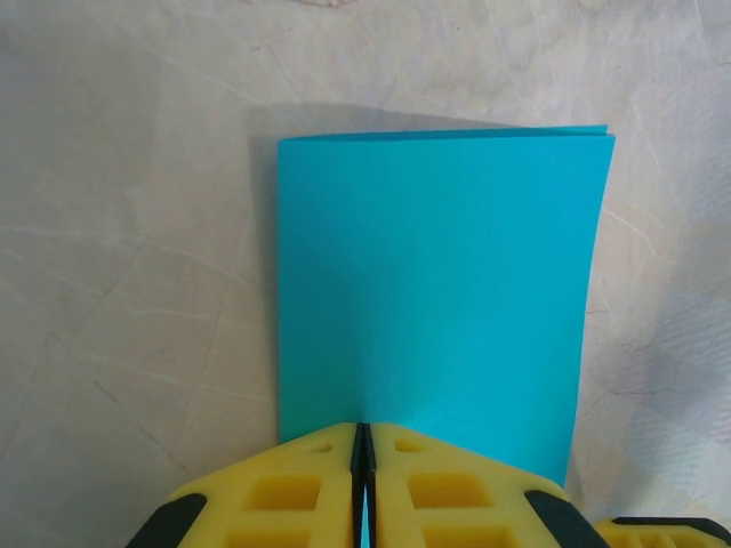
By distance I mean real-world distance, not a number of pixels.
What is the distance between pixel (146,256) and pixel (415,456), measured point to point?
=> 5.1 centimetres.
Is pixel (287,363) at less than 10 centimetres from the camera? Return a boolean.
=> True
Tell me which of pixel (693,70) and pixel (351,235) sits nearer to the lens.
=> Pixel (351,235).
